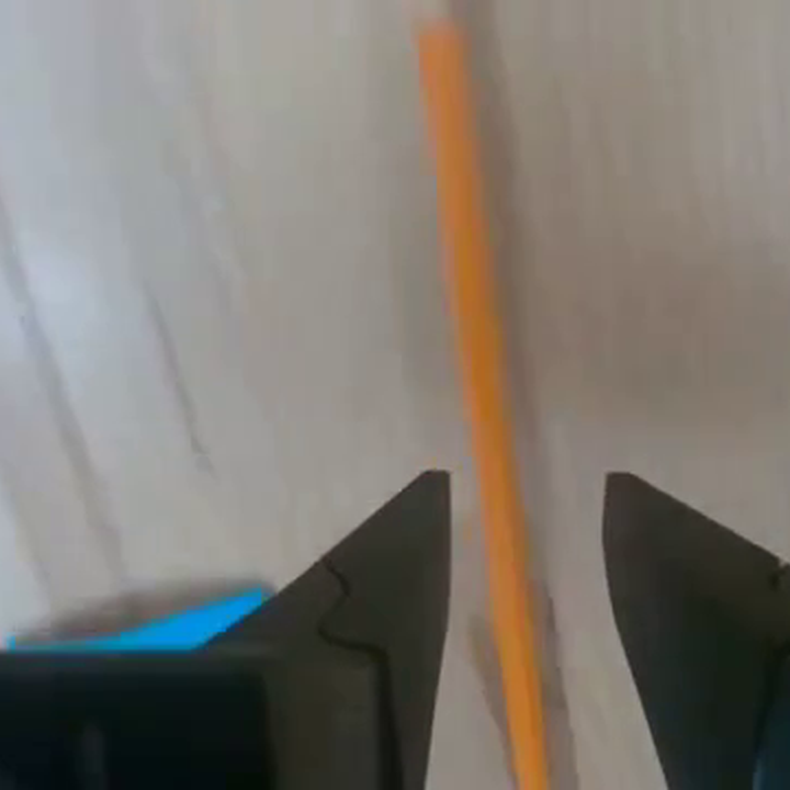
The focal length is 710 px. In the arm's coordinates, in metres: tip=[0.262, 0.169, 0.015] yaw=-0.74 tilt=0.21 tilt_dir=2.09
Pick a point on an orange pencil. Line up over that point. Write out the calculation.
Orange pencil: at (477, 350)
Where the gripper would land: (556, 455)
Gap right in the image ≈ -0.014 m
Gap up in the image ≈ 0.020 m
Image right, in the arm's axes = (cos(yaw), sin(yaw)) = (cos(-0.74), sin(-0.74)) = (0.738, -0.674)
Image up, in the arm's axes = (-sin(yaw), cos(yaw)) = (0.674, 0.738)
Move = gap right × image right + gap up × image up = -0.014 × (0.738, -0.674) + 0.020 × (0.674, 0.738) = (0.003, 0.024) m
Target = tip + move = (0.262, 0.169) + (0.003, 0.024) = (0.265, 0.193) m
Length of the move = √(0.003² + 0.024²) = 0.024 m
Lined up before the move (within 0.02 m)? 0.024 ≥ 0.02, so no
